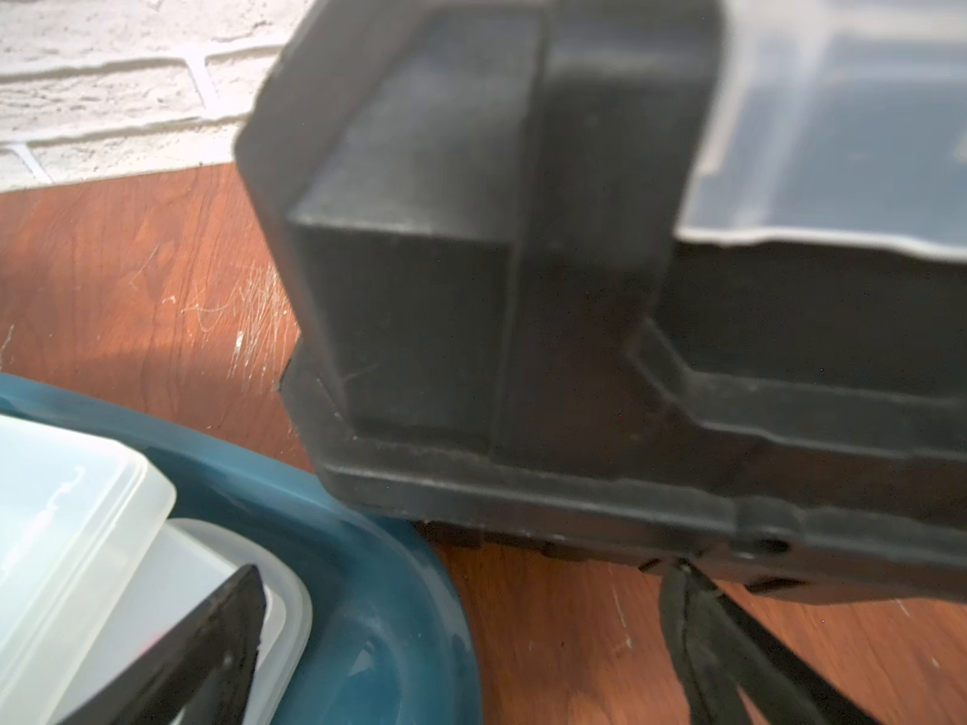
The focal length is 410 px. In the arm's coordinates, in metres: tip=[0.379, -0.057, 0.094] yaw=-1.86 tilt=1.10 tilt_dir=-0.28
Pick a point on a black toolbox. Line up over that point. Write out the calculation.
Black toolbox: pixel (472, 250)
Where the gripper would land: (471, 627)
Error right in the image: about 0.001 m
Error up in the image: about 0.027 m
Image right, in the arm's axes = (cos(yaw), sin(yaw)) = (cos(-1.86), sin(-1.86)) = (-0.285, -0.958)
Image up, in the arm's axes = (-sin(yaw), cos(yaw)) = (0.958, -0.285)
Move = error right * image right + error up * image up = 0.001 * (-0.285, -0.958) + 0.027 * (0.958, -0.285) = (0.026, -0.009) m
New position = tip + move = (0.379, -0.057) + (0.026, -0.009) = (0.405, -0.066) m
Distance to move = sqrt(0.026^2 + (-0.009)^2) = 0.028 m
Lined up already (within 0.02 m)? 0.028 >= 0.02, so no
